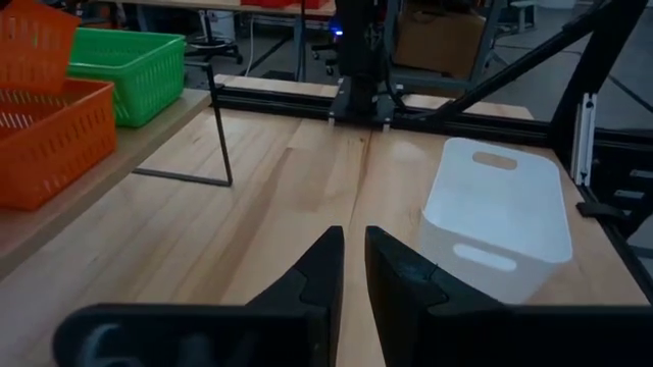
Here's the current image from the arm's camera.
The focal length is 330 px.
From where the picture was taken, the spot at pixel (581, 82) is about 21.4 inches away.
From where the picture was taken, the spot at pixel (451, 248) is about 13.0 inches away.
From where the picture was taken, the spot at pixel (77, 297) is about 13.4 inches away.
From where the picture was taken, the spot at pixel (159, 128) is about 12.9 inches away.
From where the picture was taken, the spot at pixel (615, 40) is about 19.6 inches away.
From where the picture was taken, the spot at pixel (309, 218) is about 17.6 inches away.
